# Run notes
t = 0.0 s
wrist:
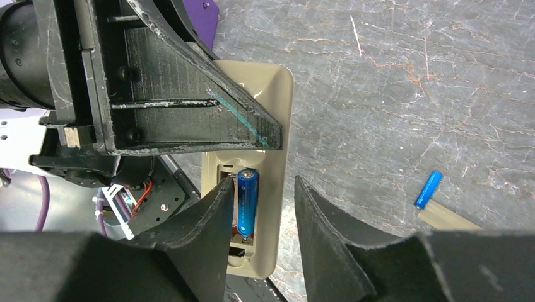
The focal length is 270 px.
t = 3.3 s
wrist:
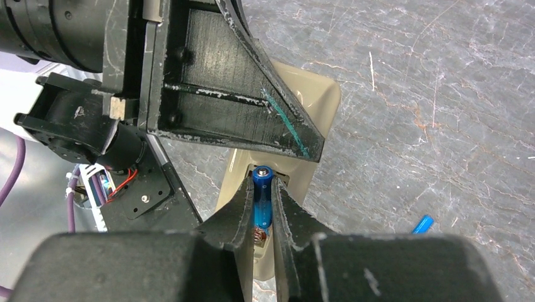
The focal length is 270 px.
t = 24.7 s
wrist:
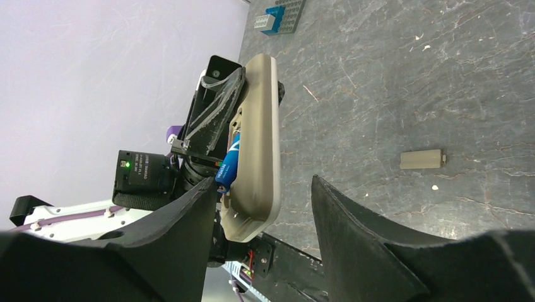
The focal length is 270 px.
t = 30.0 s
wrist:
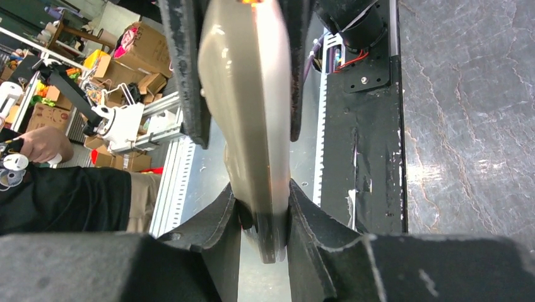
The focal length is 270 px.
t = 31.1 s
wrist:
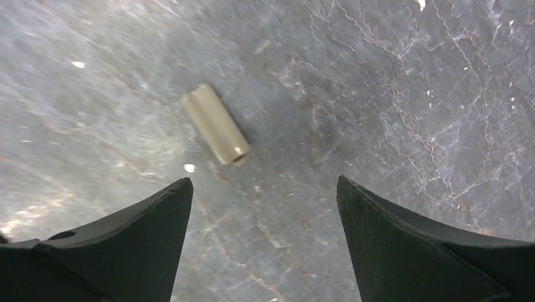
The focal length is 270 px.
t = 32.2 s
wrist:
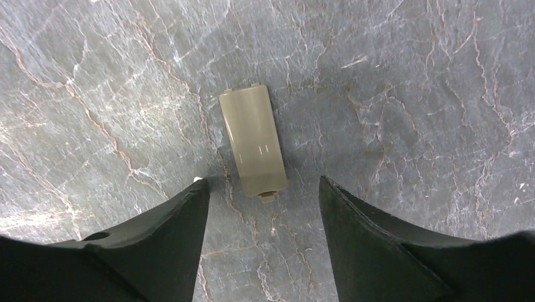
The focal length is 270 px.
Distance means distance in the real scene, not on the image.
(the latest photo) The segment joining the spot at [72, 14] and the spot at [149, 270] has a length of 0.113 m.
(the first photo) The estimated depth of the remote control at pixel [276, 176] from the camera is 0.150 m.
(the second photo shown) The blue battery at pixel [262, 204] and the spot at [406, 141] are 0.267 m apart.
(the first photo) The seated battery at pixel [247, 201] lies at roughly 0.148 m from the camera.
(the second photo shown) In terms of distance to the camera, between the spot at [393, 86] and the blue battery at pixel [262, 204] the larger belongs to the spot at [393, 86].
